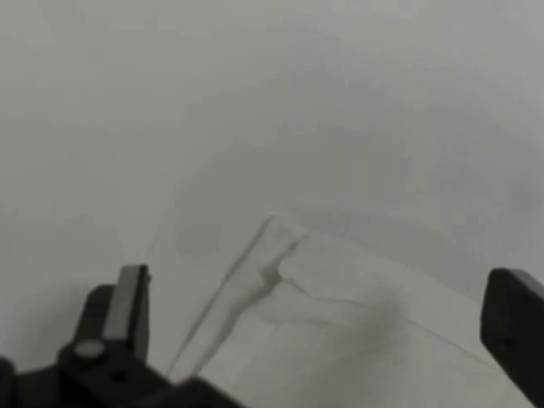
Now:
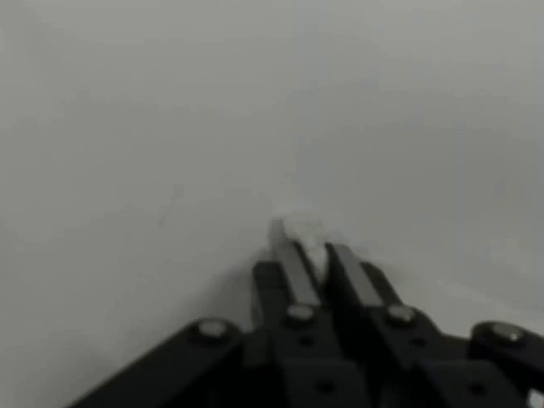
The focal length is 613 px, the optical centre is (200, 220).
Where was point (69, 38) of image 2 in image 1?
[61, 85]
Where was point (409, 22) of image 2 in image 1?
[374, 61]
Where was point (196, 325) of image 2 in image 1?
on the gripper
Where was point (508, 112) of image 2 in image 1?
[468, 141]
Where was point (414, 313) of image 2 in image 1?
on the gripper
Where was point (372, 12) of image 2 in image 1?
[340, 54]
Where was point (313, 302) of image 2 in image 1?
on the gripper
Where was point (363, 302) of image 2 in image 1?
on the gripper
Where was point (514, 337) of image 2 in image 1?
on the gripper
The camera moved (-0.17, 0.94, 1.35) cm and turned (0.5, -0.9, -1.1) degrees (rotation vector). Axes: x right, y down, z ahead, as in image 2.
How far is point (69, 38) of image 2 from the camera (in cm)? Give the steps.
Match in image 1: (61, 85)
Lens distortion: small
Without the rotation = (61, 85) rotated by (-0.5, 0.9, 1.1) degrees = (74, 89)
Parallax in y = 89 - 38 = 51 px
Pixels from centre = 89 - 220 = -131 px
Depth = (focal length * move down - pixels from centre * move ahead) / parallax = (613 * 0.94 - (-131) * 1.35) / 51 = (576.22 - (-176.85)) / 51 = 753.07 / 51 = 14.8 cm
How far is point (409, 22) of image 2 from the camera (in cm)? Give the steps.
Match in image 1: (374, 61)
Lens distortion: small
Without the rotation = (374, 61) rotated by (-0.5, 0.9, 1.1) degrees = (387, 69)
Parallax in y = 69 - 22 = 47 px
Pixels from centre = 69 - 220 = -151 px
Depth = (focal length * move down - pixels from centre * move ahead) / parallax = (613 * 0.94 - (-151) * 1.35) / 47 = (576.22 - (-203.85)) / 47 = 780.07 / 47 = 16.6 cm
